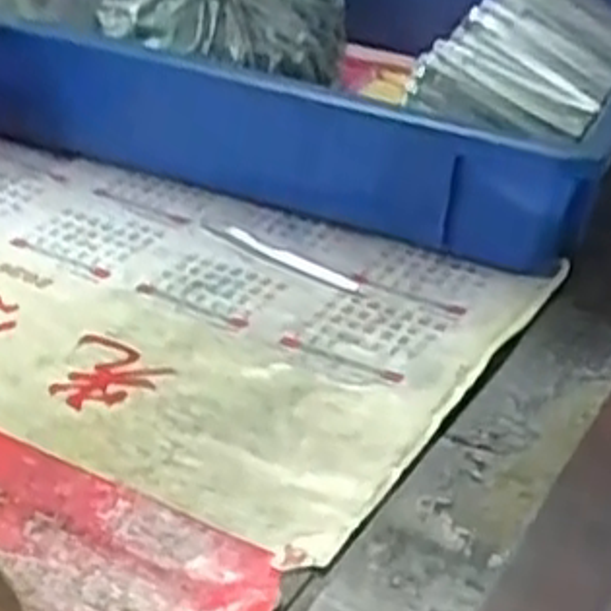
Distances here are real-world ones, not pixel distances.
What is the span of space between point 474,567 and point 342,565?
4.9cm

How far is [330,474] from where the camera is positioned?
0.486 m

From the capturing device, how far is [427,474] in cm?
48.9

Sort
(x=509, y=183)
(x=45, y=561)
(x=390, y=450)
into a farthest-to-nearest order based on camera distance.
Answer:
(x=509, y=183), (x=390, y=450), (x=45, y=561)

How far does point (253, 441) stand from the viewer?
497 millimetres

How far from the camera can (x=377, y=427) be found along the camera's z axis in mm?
515

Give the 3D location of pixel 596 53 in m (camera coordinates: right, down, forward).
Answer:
(0.164, -0.141, 0.723)

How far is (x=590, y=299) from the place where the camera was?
62.6 cm

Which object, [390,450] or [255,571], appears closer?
[255,571]

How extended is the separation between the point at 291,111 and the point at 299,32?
0.119m

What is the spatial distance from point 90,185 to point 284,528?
11.39 inches

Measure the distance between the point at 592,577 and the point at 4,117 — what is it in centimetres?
41.8

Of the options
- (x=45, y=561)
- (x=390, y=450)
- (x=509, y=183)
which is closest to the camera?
(x=45, y=561)

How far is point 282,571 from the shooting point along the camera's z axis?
435 millimetres

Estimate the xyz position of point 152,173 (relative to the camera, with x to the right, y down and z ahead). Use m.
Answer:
(-0.086, -0.073, 0.688)

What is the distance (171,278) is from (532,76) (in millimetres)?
223

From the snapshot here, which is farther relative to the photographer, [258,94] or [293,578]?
[258,94]

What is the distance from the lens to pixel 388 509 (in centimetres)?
46.9

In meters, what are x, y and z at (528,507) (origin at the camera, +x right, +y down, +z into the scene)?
(0.089, 0.080, 0.481)

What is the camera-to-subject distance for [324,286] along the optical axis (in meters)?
0.602

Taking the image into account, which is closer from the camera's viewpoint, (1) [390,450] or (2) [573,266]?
(1) [390,450]

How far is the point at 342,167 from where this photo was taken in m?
0.636

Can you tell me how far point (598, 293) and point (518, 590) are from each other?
0.760 feet
